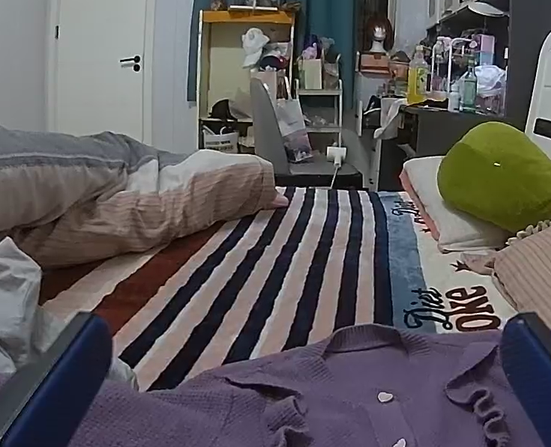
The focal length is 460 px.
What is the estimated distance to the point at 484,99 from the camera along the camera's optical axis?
1.618 metres

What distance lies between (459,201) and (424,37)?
235.9 cm

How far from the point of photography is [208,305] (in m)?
0.770

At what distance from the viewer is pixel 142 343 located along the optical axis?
2.092ft

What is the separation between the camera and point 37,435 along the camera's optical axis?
80mm

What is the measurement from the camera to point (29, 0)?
2969mm

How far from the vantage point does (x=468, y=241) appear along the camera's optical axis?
3.269ft

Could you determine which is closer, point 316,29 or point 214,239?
point 214,239

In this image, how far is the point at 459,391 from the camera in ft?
1.662

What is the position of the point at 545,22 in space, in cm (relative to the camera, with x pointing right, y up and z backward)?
(101.6, 74.7, -139.2)

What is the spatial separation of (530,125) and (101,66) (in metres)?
3.113

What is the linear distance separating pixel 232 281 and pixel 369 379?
1.231 ft

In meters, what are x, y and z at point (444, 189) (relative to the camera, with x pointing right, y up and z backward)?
(0.427, 0.081, -1.109)

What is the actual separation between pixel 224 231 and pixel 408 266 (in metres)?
0.459

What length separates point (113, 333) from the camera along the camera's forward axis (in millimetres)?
651

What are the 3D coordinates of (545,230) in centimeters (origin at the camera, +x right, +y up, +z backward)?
(54.3, -2.4, -81.6)

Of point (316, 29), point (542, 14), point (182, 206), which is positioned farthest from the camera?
point (316, 29)

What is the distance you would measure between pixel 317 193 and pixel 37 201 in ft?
3.269

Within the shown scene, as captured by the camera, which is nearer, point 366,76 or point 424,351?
point 424,351

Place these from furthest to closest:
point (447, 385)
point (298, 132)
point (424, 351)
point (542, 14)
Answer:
point (298, 132), point (542, 14), point (424, 351), point (447, 385)

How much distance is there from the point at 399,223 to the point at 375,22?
7.622ft

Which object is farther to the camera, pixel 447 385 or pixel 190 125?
pixel 190 125

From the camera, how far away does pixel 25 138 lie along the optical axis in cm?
71.3
